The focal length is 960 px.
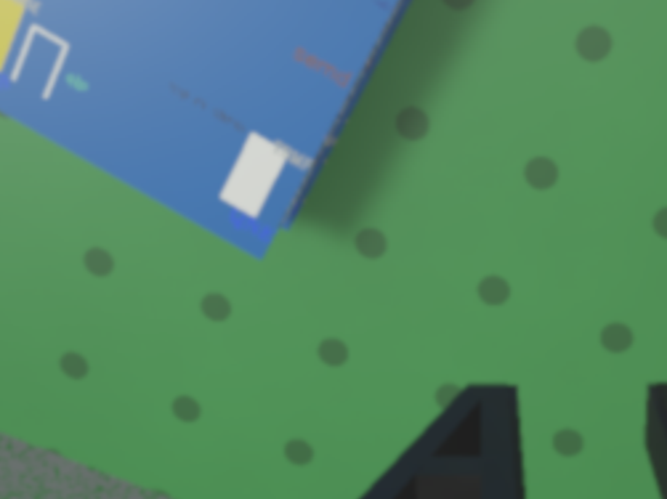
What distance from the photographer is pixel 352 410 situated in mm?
228

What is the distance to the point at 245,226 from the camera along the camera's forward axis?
19.7 cm

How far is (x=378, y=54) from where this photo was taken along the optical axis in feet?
0.642

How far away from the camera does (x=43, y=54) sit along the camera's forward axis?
19.5cm

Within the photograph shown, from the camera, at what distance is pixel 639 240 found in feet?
0.642

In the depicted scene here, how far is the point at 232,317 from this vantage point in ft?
0.747

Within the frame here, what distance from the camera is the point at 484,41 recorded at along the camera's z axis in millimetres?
190

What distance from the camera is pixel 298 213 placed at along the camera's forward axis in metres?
0.214

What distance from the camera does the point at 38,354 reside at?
9.65 inches
